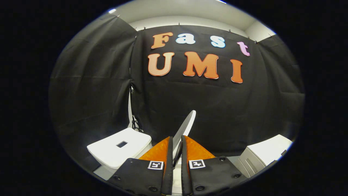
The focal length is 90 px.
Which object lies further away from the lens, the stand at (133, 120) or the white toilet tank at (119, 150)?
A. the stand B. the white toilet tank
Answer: A
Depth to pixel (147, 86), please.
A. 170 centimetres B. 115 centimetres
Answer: B
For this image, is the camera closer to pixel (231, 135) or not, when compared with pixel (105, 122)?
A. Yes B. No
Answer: B
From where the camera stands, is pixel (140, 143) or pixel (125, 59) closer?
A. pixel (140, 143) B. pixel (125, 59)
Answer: A
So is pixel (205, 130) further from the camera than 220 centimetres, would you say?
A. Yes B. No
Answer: B
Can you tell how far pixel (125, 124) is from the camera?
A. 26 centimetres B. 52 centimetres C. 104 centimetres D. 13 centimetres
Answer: C
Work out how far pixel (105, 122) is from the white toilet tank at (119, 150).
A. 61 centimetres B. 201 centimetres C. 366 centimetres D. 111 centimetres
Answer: A
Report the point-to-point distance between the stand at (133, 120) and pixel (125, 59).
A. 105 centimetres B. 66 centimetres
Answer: A
